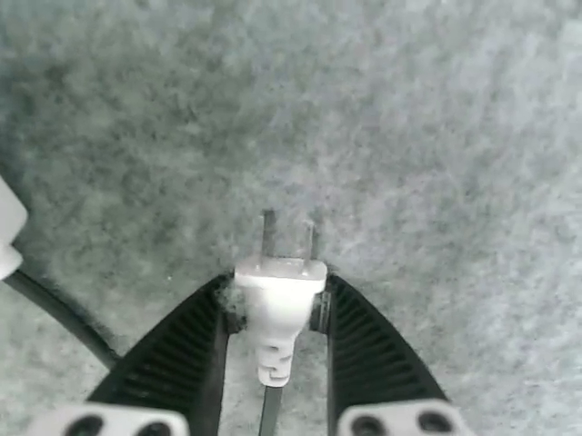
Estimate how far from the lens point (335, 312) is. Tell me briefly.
Around 10.9cm.
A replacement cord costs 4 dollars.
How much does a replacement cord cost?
4 dollars
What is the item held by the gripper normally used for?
Connecting a device to mains power
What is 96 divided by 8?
12
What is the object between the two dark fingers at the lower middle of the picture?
It is a white two-prong electrical plug.
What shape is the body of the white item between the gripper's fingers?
It is wide at the top and tapers down to a narrow end.
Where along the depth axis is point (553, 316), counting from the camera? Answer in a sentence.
I'd estimate 14.2cm.
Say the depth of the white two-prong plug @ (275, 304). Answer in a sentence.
The camera is 11.5cm from the white two-prong plug @ (275, 304).
